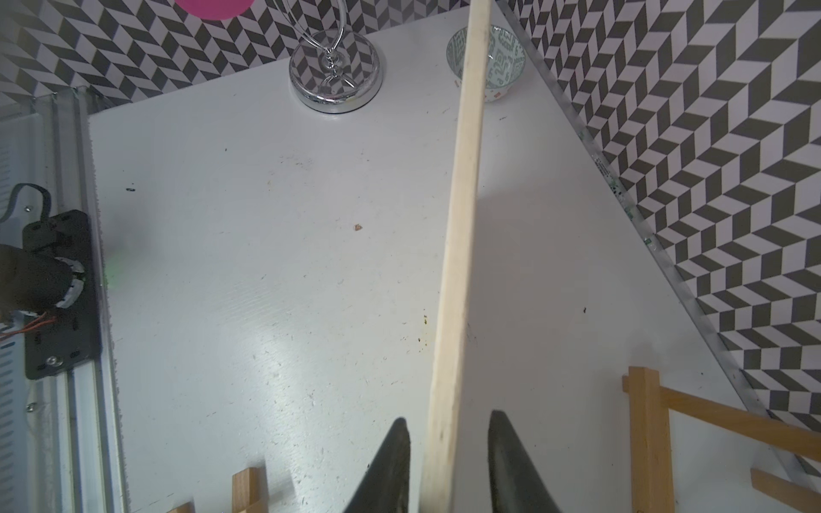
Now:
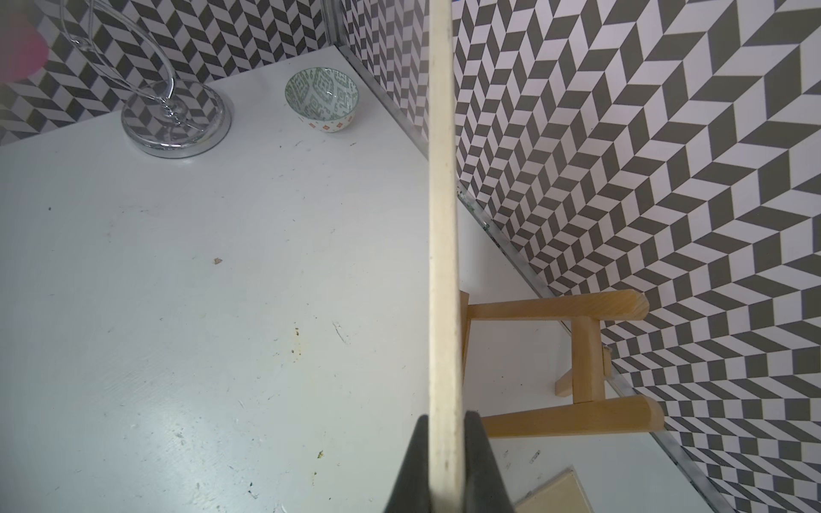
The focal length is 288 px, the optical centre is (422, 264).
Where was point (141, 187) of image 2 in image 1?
[296, 139]
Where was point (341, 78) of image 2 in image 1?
[505, 38]
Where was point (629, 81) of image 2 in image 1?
out of view
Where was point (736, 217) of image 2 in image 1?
out of view
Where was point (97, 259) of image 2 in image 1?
[257, 205]
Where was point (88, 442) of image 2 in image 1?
[240, 377]
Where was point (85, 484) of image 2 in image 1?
[235, 414]
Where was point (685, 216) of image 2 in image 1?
out of view
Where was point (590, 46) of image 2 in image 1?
out of view
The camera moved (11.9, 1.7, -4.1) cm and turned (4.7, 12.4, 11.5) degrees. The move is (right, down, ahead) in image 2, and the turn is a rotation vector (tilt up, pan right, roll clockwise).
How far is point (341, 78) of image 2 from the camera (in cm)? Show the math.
In image 1: (505, 38)
Lens distortion: small, but non-square pixels can throw off triangulation
Estimated depth: about 54.2 cm
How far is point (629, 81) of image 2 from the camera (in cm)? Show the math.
In image 1: out of view, so can't triangulate
Estimated depth: about 26.6 cm
